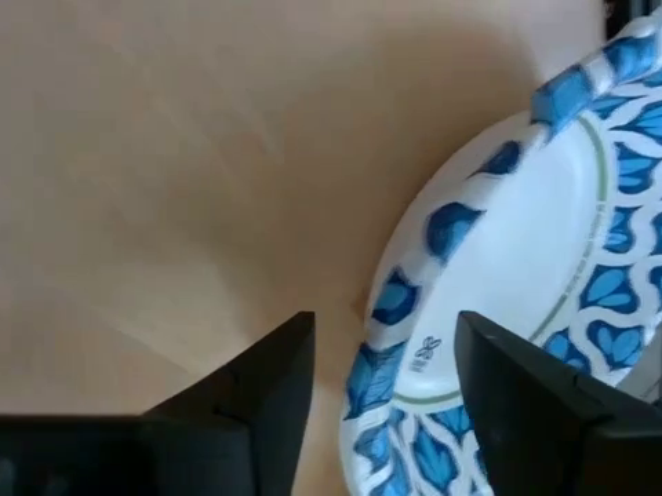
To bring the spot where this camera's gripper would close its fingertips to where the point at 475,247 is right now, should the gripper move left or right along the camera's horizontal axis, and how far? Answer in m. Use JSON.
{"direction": "right", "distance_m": 0.046}

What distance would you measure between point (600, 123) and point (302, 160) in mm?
139

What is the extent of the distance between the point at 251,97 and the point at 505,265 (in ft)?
0.468

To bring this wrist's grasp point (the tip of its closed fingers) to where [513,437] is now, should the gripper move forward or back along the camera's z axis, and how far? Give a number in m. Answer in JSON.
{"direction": "back", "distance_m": 0.035}

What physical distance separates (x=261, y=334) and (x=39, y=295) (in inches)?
2.55

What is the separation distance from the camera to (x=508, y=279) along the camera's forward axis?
21.0cm

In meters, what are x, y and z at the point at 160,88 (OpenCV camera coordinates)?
(-0.039, -0.036, 0.104)

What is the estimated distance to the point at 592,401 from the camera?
61 mm

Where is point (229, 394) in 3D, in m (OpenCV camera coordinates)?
(-0.015, 0.021, 0.065)

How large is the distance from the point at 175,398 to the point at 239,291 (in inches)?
2.92

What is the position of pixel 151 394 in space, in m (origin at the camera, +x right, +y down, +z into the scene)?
(-0.054, 0.044, 0.136)

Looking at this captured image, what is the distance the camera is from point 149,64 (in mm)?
100

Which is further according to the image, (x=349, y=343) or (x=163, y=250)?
(x=349, y=343)

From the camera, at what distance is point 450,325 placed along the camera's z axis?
0.197m

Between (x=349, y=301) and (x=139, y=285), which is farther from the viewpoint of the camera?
(x=349, y=301)

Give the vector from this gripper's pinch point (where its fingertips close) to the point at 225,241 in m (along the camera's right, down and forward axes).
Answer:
(-0.044, -0.022, 0.020)

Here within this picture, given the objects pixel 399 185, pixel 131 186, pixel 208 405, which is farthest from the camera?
pixel 399 185

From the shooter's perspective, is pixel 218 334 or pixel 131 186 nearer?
pixel 131 186

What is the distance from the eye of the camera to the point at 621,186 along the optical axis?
0.677 ft

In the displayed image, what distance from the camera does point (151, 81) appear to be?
0.334 ft

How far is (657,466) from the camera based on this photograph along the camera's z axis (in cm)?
4.4

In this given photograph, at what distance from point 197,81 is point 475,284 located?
14.3 centimetres

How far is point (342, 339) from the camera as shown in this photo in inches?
6.76

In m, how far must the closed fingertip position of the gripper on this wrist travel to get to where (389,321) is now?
0.008

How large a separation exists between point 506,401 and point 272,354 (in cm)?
4.2

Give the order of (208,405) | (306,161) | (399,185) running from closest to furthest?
(208,405) → (306,161) → (399,185)

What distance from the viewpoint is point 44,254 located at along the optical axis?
0.105 metres
